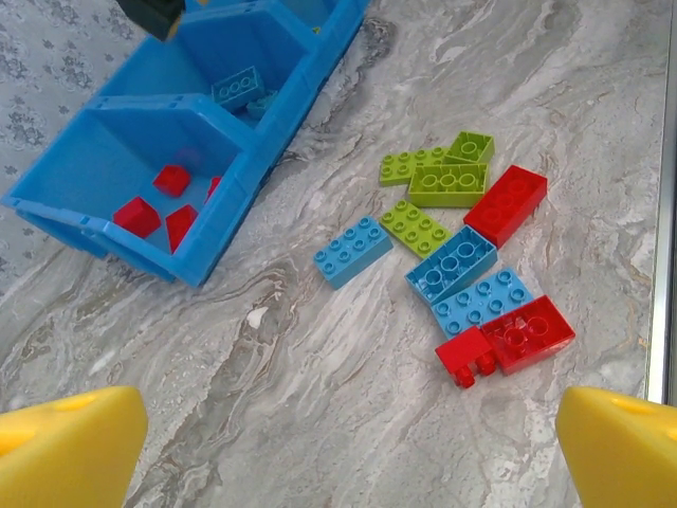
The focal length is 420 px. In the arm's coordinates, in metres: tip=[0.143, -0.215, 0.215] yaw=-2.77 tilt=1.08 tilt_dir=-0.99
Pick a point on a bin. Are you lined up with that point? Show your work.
Bin: at (227, 206)
Going straight down, the gripper lands at: (473, 489)
Offset right in the picture: about -0.189 m
Offset up in the picture: about 0.244 m
Picture right, in the arm's axes = (cos(yaw), sin(yaw)) = (cos(-2.77), sin(-2.77)) = (-0.932, -0.363)
Picture up, in the arm's axes = (-sin(yaw), cos(yaw)) = (0.363, -0.932)
Move = offset right * picture right + offset up * picture up = -0.189 * (-0.932, -0.363) + 0.244 * (0.363, -0.932) = (0.265, -0.159) m
Target = tip + move = (0.143, -0.215) + (0.265, -0.159) = (0.408, -0.374) m
Length of the move = sqrt(0.265^2 + (-0.159)^2) = 0.309 m
Lined up (within 0.02 m)? 0.309 >= 0.02, so no
